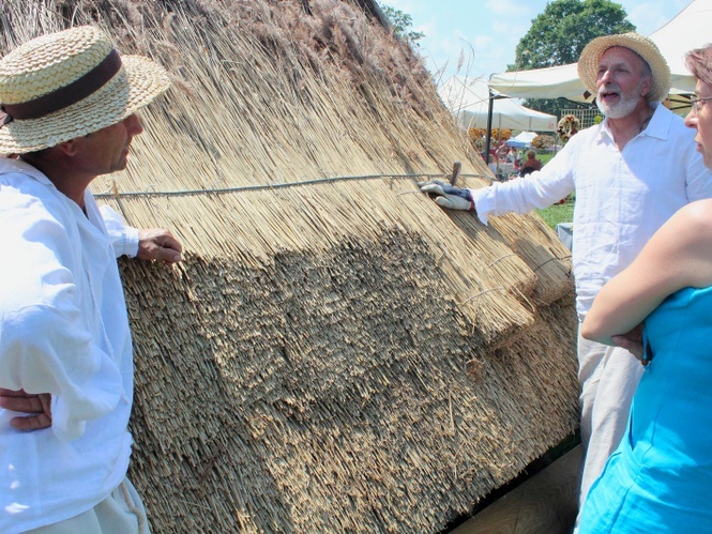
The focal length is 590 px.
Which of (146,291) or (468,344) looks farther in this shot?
(468,344)

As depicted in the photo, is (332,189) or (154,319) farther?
(332,189)

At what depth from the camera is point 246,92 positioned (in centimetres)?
263

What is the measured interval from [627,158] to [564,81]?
6926 mm

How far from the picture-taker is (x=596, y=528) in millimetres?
1330

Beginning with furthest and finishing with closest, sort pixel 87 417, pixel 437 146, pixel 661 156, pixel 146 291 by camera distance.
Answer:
pixel 437 146 > pixel 661 156 > pixel 146 291 > pixel 87 417

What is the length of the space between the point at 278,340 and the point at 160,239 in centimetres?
51

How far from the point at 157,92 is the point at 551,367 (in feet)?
6.88

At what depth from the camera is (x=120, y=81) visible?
133 centimetres

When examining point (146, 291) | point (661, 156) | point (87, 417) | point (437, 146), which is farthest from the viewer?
point (437, 146)

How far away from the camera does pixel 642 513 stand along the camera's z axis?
125 cm

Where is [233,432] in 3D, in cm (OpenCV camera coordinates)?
(-37, 50, 180)

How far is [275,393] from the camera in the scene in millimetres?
1908

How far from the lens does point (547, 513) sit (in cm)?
268

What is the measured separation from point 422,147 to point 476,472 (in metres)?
1.69

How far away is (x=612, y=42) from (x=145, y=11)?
200 centimetres

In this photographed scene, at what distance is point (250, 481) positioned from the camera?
1774 mm

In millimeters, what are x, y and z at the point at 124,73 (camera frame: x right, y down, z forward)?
(-530, -444, 1365)

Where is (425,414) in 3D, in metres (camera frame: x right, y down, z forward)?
(0.26, 0.55, 2.22)

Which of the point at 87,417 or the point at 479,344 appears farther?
the point at 479,344

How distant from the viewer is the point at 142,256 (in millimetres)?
1706

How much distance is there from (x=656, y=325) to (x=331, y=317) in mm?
1135

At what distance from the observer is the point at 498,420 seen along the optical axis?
2.39m
